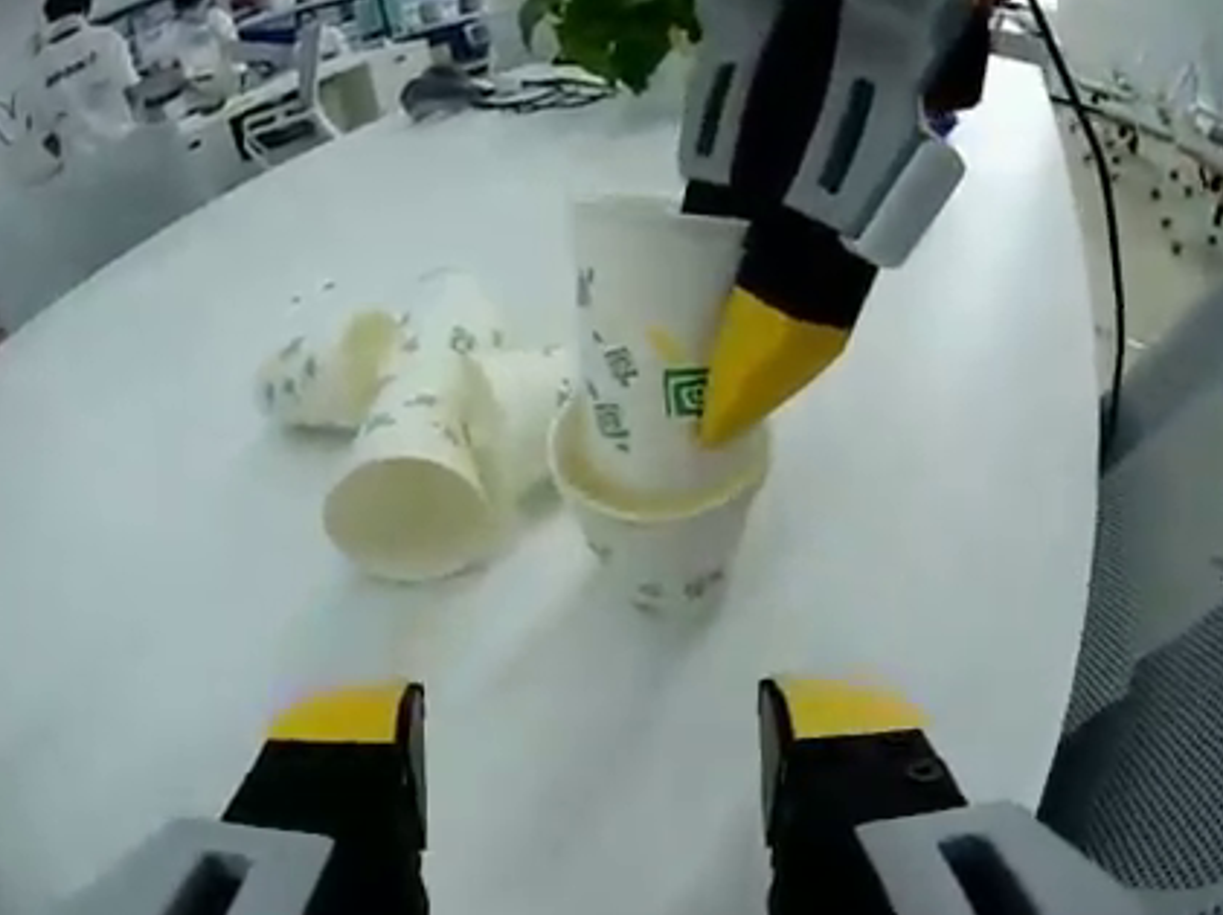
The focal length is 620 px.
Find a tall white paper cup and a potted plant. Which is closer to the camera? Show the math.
Tall white paper cup: at (527, 387), depth ~ 27.0 cm
Potted plant: at (617, 1), depth ~ 65.4 cm
Comparison: 27.0 < 65.4
Closer to the camera: tall white paper cup
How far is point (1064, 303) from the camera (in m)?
0.370
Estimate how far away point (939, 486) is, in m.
0.270
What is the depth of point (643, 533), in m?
0.186
